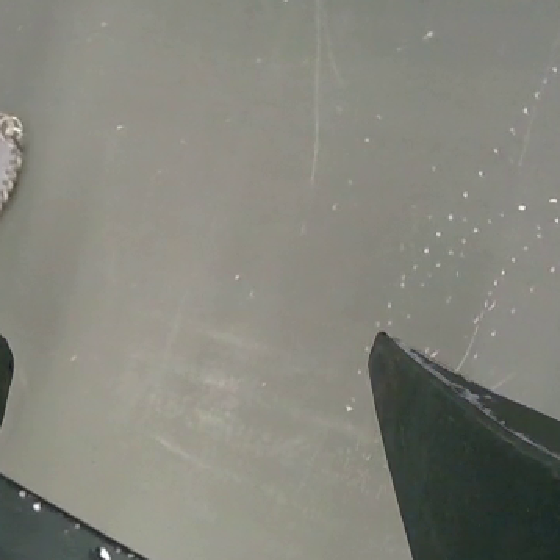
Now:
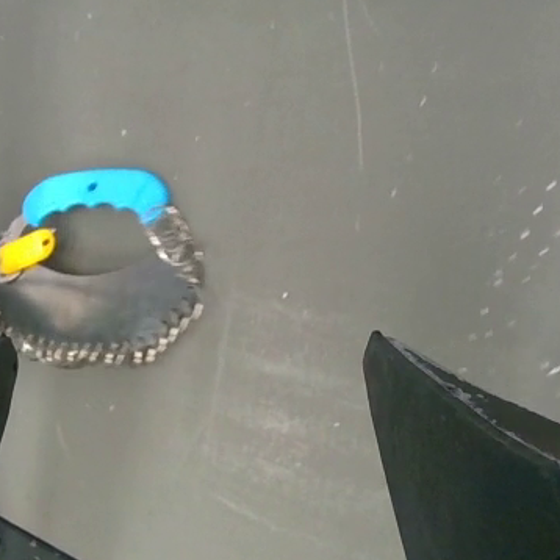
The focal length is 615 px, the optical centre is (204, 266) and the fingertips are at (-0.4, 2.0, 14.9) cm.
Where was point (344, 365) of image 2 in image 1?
[278, 338]
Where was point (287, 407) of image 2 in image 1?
[225, 367]
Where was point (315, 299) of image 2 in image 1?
[261, 283]
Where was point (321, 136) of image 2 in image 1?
[284, 155]
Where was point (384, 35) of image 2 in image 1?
[345, 84]
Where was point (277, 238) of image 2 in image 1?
[237, 231]
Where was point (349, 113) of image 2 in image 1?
[309, 140]
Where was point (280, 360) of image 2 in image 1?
[225, 329]
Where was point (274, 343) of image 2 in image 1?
[222, 315]
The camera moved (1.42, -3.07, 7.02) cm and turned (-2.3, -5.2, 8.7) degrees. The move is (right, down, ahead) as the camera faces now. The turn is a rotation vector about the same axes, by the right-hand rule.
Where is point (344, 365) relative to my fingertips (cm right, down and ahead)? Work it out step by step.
In image 1: (278, 338)
Lens distortion: small
Without the rotation = (278, 338) rotated by (2.3, 5.2, -8.7) degrees = (343, 298)
Disparity in y = 298 - 365 = -67 px
Pixels from centre = 298 - 266 = 32 px
Depth = (focal length · move down - pixels from centre · move ahead) / disparity = (615 · (-3.07) - 32 · 7.02) / (-67) = (-1888.05 - 224.64) / (-67) = -2112.69 / (-67) = 31.5 cm
Right of the camera = (x - centre x) · depth / focal length = (344 - 204) · 31.5 / 615 = 7.2 cm
Down from the camera = (y - centre y) · depth / focal length = (365 - 266) · 31.5 / 615 = 5.1 cm
Offset = (right, down, depth) - fingertips = (7.2, 5.1, 31.5) - (-0.4, 2.0, 14.9) = (7.6, 3.1, 16.6) cm
Between the fingers? no
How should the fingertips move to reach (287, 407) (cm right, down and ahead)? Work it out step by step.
In image 1: (225, 367)
Lens distortion: small
Without the rotation = (225, 367) rotated by (2.3, 5.2, -8.7) degrees = (294, 334)
Disparity in y = 334 - 407 = -73 px
Pixels from centre = 334 - 266 = 68 px
Depth = (focal length · move down - pixels from centre · move ahead) / disparity = (615 · (-3.07) - 68 · 7.02) / (-73) = (-1888.05 - 477.36) / (-73) = -2365.41 / (-73) = 32.4 cm
Right of the camera = (x - centre x) · depth / focal length = (287 - 204) · 32.4 / 615 = 4.4 cm
Down from the camera = (y - centre y) · depth / focal length = (407 - 266) · 32.4 / 615 = 7.4 cm
Offset = (right, down, depth) - fingertips = (4.4, 7.4, 32.4) - (-0.4, 2.0, 14.9) = (4.8, 5.4, 17.5) cm
Between the fingers? no
